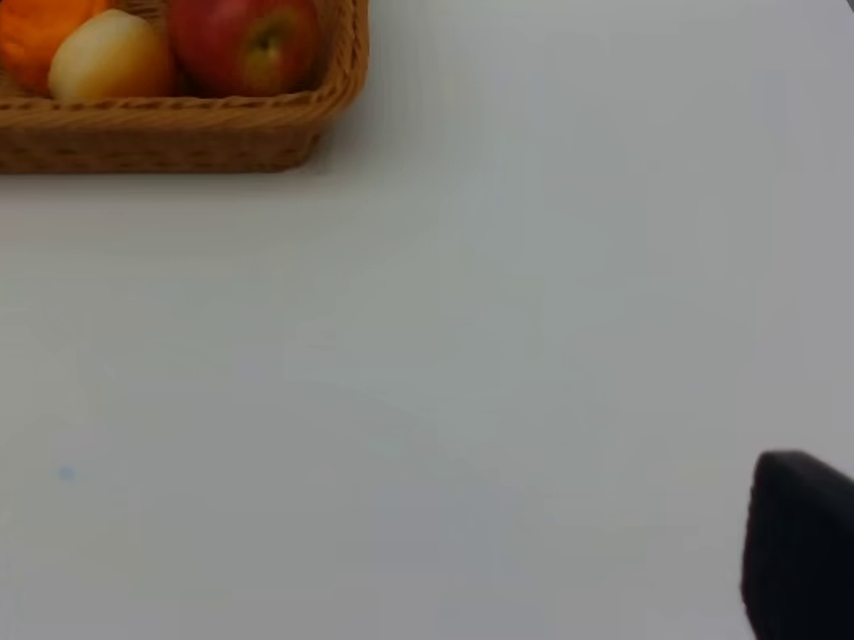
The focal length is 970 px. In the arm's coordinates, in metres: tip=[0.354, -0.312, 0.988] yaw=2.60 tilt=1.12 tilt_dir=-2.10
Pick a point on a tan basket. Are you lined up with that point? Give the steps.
Tan basket: at (93, 132)
Where the gripper would land, going straight down: below the picture
Error right in the picture ≈ -0.134 m
Error up in the picture ≈ 0.335 m
Picture right, in the arm's axes = (cos(yaw), sin(yaw)) = (cos(2.60), sin(2.60)) = (-0.857, 0.516)
Picture up, in the arm's axes = (-sin(yaw), cos(yaw)) = (-0.516, -0.857)
Move = error right × picture right + error up × picture up = -0.134 × (-0.857, 0.516) + 0.335 × (-0.516, -0.857) = (-0.058, -0.356) m
Goal = tip + move = (0.354, -0.312) + (-0.058, -0.356) = (0.296, -0.668) m
Length of the move = √((-0.058)² + (-0.356)²) = 0.361 m
Lined up (within 0.02 m)? 0.361 ≥ 0.02, so no
